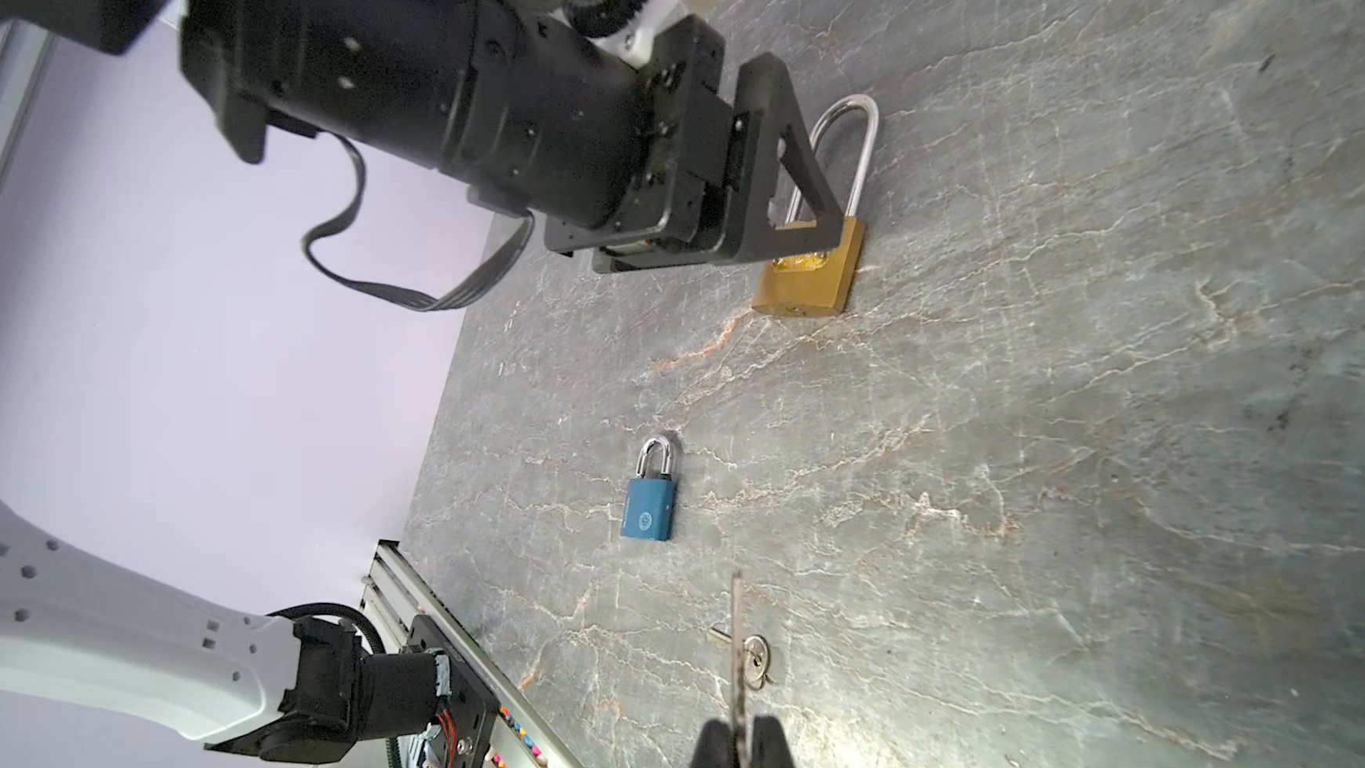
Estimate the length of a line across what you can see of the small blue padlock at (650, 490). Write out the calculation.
Real span: about 6.7 cm
Edge pixels: (644, 538), (659, 435)
Span in the image = sqrt((659 - 644)^2 + (538 - 435)^2) = 104 px
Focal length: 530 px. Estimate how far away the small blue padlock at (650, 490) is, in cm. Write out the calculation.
Distance from the camera = focal length * real span / span in the image = 530 * 6.7 / 104 = 34.1 cm
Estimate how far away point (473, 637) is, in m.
0.470
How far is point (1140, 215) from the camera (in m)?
0.190
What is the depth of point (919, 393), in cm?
23.3
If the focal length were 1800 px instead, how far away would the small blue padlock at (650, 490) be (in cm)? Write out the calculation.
Distance from the camera = focal length * real span / span in the image = 1800 * 6.7 / 104 = 116.0 cm
